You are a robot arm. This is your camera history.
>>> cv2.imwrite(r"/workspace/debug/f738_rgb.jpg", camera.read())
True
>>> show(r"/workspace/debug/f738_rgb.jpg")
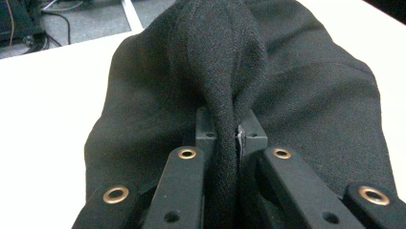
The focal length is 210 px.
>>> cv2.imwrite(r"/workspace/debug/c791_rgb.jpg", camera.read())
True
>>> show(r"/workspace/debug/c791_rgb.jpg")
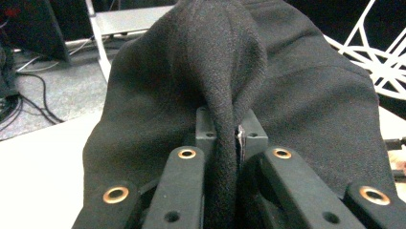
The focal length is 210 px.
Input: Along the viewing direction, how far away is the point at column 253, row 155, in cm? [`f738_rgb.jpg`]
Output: around 8.1 centimetres
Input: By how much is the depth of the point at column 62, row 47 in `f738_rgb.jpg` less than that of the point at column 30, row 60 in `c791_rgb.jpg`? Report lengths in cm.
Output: 120.7 centimetres
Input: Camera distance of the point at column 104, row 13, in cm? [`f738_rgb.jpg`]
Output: around 148.6 centimetres
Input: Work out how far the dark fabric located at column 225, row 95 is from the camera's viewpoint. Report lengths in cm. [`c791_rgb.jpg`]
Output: around 8.6 centimetres
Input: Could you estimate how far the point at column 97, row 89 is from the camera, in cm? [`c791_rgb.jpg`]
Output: around 141.6 centimetres
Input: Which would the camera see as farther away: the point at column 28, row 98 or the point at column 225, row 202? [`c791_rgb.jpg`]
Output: the point at column 28, row 98
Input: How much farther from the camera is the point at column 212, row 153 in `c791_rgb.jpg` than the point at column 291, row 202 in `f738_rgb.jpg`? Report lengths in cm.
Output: 2.8 centimetres
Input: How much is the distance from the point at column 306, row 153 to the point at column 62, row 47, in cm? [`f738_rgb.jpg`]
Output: around 41.9 centimetres
